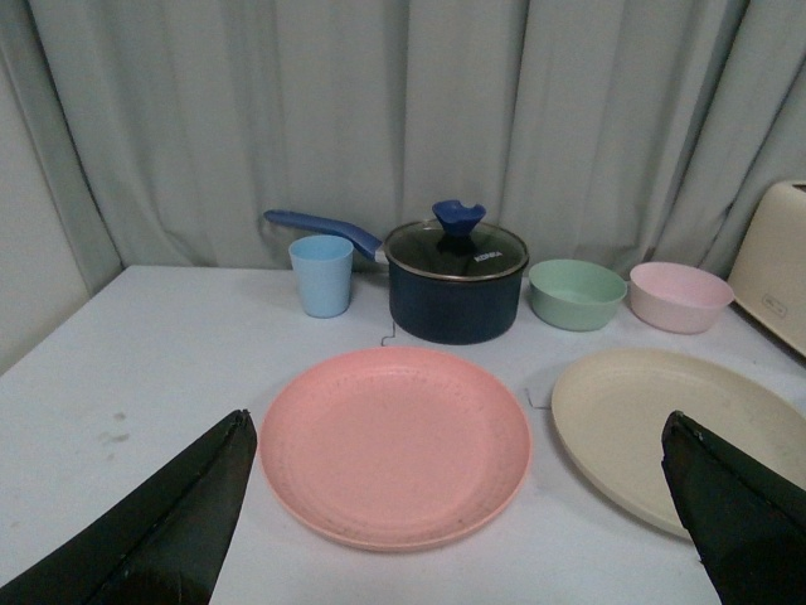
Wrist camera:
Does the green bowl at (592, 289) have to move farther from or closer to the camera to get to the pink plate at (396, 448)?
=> closer
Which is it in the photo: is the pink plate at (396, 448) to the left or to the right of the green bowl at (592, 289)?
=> left
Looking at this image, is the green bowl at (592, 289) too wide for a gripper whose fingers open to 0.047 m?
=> yes
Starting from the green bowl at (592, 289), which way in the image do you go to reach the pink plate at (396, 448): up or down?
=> down
